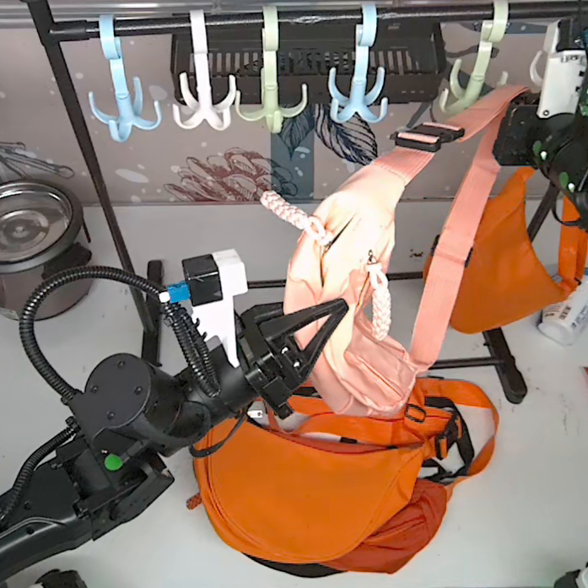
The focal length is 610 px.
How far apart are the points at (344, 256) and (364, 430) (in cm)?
48.3
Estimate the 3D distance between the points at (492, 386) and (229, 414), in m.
0.599
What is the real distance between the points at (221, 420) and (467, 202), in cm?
38.9
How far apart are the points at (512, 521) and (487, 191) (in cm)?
46.4
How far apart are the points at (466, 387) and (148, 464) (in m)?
0.611
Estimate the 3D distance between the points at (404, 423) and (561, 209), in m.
0.377
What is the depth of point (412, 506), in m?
0.801
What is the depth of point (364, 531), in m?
0.766
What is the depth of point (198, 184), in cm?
125.0
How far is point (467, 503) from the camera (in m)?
0.858
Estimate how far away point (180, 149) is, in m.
1.185
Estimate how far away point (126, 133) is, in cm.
68.0
